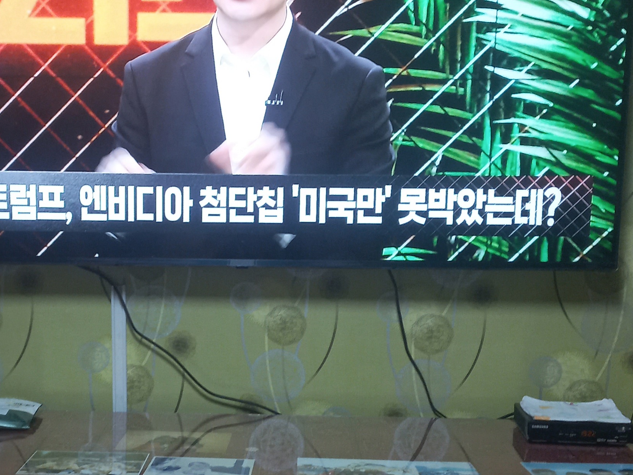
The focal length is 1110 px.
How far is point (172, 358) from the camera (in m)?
2.19
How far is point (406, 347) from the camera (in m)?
2.18
